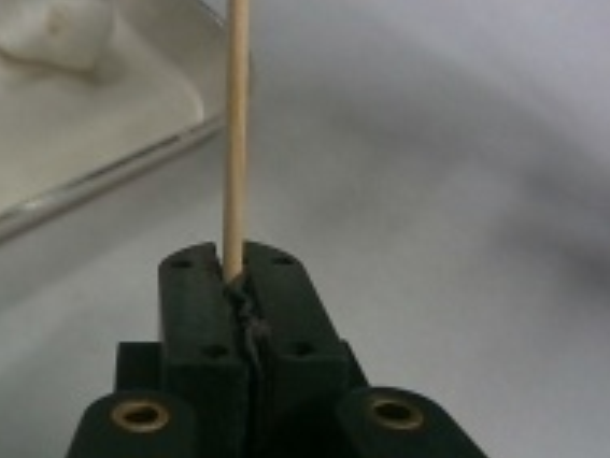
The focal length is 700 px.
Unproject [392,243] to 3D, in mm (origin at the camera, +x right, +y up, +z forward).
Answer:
(23, -4, 204)

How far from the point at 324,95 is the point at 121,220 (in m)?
0.097

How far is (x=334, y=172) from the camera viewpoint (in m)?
0.213

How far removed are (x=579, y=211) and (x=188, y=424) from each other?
0.716 ft

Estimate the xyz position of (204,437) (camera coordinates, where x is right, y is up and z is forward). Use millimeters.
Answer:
(-11, -23, 76)

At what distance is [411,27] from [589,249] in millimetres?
109

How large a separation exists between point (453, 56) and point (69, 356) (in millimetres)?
212

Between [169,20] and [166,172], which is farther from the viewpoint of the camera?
[169,20]

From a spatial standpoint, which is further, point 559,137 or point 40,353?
point 559,137

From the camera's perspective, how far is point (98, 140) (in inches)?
6.86

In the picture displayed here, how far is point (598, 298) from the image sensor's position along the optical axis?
0.233 meters

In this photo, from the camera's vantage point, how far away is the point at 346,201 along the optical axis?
0.678 feet

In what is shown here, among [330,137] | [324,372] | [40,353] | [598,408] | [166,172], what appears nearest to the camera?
[324,372]

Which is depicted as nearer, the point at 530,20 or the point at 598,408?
the point at 598,408

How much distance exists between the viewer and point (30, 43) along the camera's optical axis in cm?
17.6

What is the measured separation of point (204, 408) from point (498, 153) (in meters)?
0.206

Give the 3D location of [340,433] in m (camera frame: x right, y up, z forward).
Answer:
(0.003, -0.021, 0.071)

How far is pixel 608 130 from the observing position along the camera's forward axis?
0.311 meters

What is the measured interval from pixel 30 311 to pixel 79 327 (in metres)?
0.011

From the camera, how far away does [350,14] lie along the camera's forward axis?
279mm

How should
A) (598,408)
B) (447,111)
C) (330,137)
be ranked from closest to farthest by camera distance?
1. (598,408)
2. (330,137)
3. (447,111)

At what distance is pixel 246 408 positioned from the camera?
0.259 feet

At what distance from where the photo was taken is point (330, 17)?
272 mm
